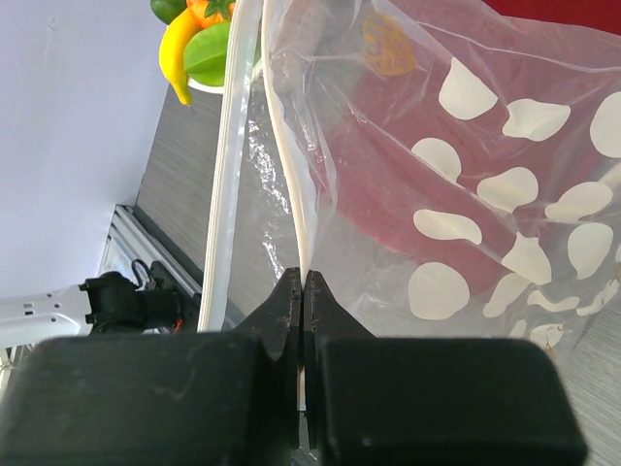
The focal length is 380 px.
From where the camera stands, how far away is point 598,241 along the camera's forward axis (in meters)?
0.272

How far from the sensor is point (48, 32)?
0.590 meters

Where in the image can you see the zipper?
(296, 193)

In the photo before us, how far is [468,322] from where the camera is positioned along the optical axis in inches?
12.43

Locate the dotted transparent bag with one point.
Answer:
(466, 193)

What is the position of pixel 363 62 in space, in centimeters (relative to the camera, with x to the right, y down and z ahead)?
(4.3, -14.2, 31.7)

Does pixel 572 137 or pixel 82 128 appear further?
pixel 82 128

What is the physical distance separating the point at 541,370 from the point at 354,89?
31.7cm

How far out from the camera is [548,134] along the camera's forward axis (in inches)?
11.00

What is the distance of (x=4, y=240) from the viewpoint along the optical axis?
69.1 cm

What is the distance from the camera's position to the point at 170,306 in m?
0.591

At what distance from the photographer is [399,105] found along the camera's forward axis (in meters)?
0.320

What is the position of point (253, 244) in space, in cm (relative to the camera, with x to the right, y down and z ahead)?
(-8.0, 1.6, 52.3)

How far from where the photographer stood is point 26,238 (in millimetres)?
714

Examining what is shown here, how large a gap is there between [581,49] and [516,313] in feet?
0.659

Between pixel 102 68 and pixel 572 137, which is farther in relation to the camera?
pixel 102 68

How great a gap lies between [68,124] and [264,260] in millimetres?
465

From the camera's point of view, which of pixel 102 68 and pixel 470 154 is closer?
pixel 470 154

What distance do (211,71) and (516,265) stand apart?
1.169ft
